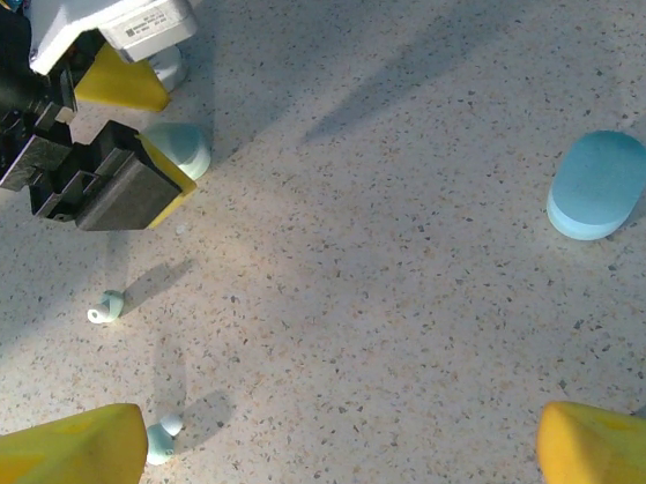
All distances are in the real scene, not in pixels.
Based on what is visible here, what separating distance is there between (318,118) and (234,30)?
0.140 metres

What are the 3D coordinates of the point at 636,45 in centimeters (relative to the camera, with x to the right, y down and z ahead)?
(19.9, -12.5, 28.5)

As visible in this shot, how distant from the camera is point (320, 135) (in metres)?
0.323

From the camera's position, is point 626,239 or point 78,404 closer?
point 626,239

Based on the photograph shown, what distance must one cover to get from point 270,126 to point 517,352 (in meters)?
0.229

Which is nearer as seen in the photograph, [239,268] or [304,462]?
[304,462]

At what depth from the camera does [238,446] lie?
0.244 metres

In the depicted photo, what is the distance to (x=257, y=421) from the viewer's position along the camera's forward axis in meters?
0.247

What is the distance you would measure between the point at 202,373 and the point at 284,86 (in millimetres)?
221

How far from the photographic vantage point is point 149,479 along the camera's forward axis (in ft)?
0.817

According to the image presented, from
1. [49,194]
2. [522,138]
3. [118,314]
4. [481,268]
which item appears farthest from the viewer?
[118,314]

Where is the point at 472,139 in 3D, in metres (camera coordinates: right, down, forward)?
(0.095, -0.065, 0.288)

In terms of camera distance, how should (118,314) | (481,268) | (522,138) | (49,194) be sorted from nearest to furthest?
(49,194) → (481,268) → (522,138) → (118,314)

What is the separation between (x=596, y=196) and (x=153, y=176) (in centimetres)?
22.7

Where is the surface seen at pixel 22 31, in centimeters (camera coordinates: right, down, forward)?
(-14.3, -10.0, 22.0)

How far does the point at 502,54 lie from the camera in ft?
1.020

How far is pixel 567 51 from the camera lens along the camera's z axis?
0.297m

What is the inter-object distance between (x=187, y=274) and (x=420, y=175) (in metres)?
0.165

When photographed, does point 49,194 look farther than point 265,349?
No

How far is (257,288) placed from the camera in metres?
0.284

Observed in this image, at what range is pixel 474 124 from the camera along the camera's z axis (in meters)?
0.292

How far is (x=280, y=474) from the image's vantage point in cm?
23.1

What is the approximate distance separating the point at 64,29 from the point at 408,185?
0.195 metres
